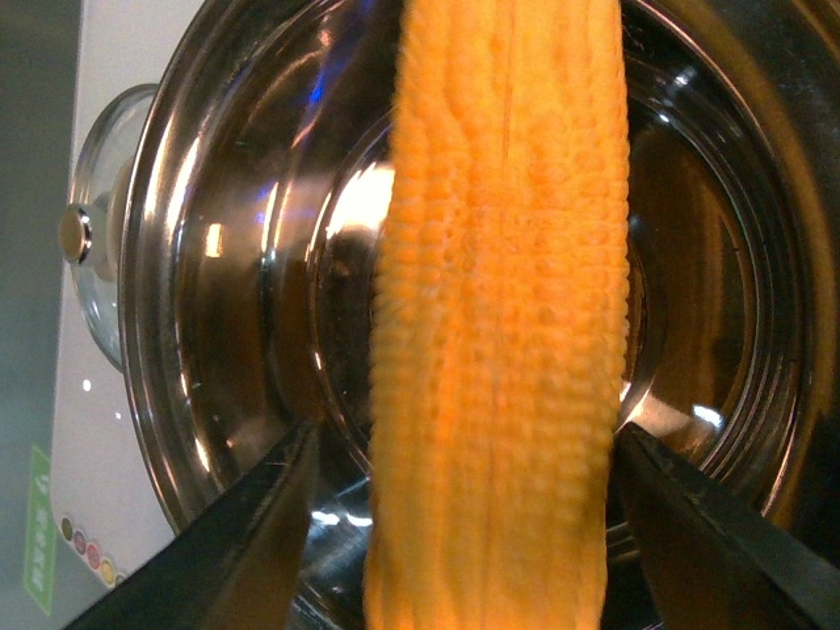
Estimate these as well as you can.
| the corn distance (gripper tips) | 2.8 centimetres |
